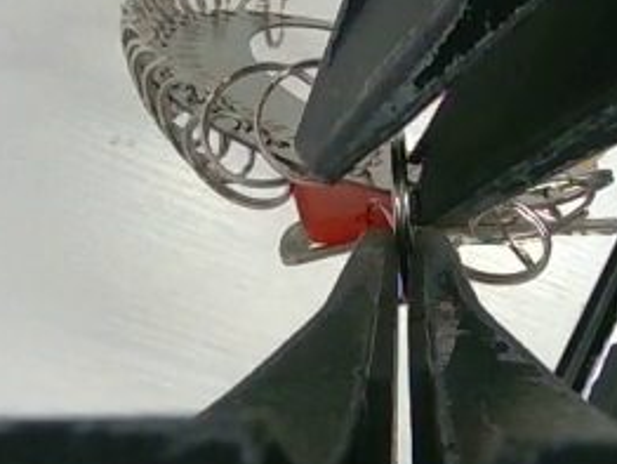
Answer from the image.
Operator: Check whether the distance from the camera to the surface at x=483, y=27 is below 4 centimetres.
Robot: no
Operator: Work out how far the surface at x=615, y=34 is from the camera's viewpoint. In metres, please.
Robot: 0.097 metres
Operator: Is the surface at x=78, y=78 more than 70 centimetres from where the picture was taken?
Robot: no
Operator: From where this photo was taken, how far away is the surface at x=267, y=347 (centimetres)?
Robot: 35.9 centimetres
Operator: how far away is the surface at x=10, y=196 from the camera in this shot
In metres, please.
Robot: 0.334 metres
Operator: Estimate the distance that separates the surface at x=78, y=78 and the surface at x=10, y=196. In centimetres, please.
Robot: 4.8 centimetres
